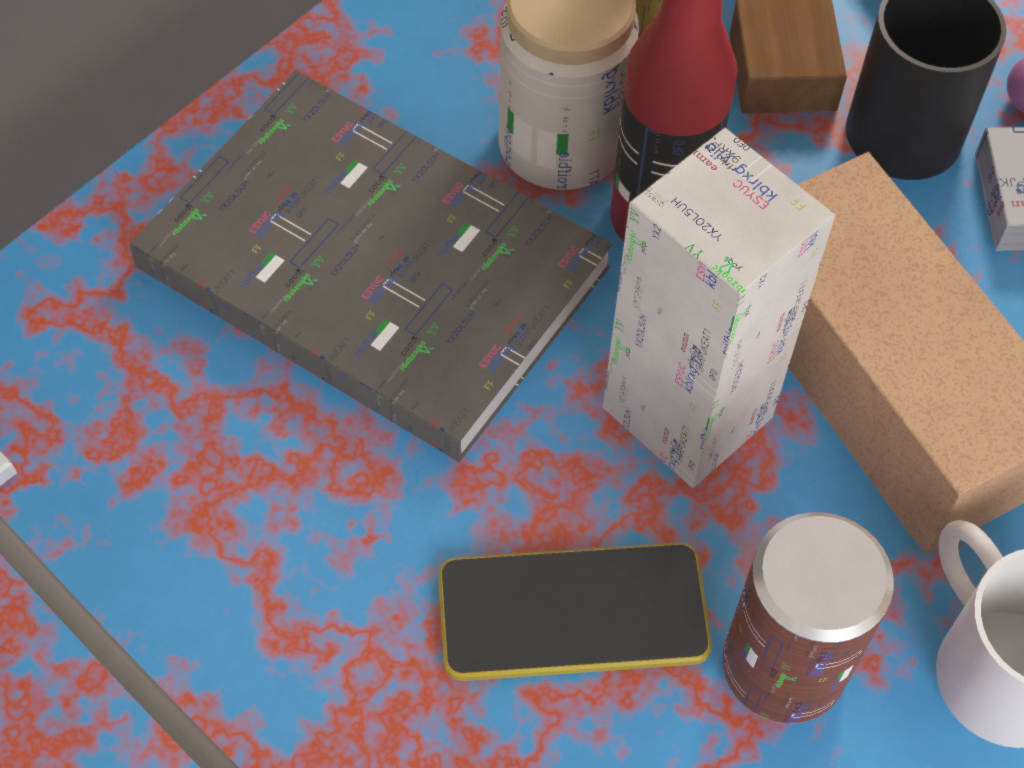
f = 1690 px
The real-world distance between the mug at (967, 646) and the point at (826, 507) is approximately 13.1 cm.
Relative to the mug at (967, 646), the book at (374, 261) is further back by 15.2 cm.
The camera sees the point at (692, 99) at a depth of 90.3 cm.
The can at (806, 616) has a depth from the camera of 77.8 cm.
